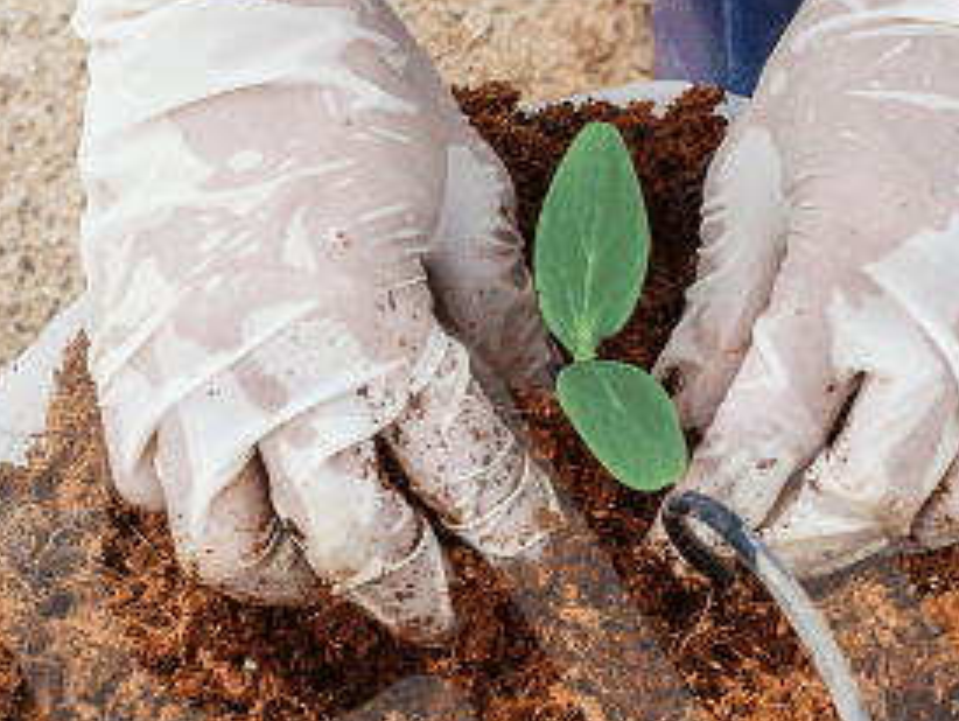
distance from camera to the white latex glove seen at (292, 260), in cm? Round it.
55 centimeters.
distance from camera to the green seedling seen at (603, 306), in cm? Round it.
56 centimeters.
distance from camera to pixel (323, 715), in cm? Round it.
56 centimeters.
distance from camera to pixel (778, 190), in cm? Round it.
59 centimeters.
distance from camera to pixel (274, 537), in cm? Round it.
57 centimeters.
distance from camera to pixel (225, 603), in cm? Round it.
57 centimeters.
